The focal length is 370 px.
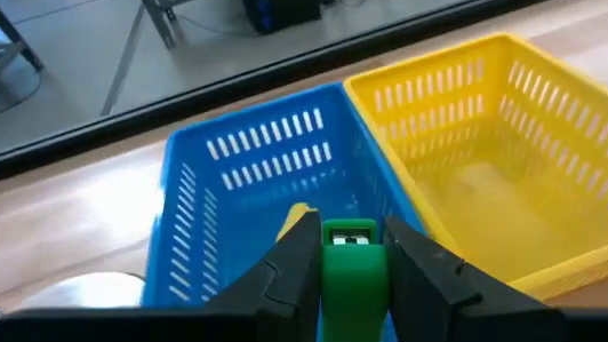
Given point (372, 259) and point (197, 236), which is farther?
point (197, 236)

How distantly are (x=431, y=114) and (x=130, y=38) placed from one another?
3491 millimetres

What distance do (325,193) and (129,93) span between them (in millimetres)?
2533

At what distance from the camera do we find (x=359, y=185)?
0.22 m

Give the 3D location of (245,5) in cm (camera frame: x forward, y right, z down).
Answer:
(253.4, -40.4, -114.0)

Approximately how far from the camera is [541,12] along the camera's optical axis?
0.34m

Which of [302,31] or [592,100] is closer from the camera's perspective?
[592,100]

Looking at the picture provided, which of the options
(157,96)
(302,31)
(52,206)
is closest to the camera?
(52,206)

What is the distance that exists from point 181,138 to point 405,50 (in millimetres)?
232

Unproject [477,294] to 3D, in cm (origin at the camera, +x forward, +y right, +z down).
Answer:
(6.1, 2.9, 2.1)

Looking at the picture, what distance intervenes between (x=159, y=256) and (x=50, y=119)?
2.79 m

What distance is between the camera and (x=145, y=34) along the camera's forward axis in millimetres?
3162

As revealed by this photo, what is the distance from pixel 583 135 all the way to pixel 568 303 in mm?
85

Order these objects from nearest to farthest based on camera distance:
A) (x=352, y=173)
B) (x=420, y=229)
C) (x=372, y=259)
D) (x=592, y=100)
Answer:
1. (x=372, y=259)
2. (x=420, y=229)
3. (x=592, y=100)
4. (x=352, y=173)

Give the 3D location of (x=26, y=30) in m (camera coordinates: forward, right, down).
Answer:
(3.841, -2.842, -1.443)

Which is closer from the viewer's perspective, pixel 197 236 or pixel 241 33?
pixel 197 236

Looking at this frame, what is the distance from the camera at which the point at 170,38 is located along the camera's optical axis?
288.9 cm

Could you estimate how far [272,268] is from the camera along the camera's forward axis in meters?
0.07

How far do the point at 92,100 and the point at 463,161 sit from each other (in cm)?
276.1

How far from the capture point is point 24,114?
2574mm

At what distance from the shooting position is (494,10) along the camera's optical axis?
0.35 m

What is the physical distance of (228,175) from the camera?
251 mm

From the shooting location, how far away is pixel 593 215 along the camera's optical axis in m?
0.18
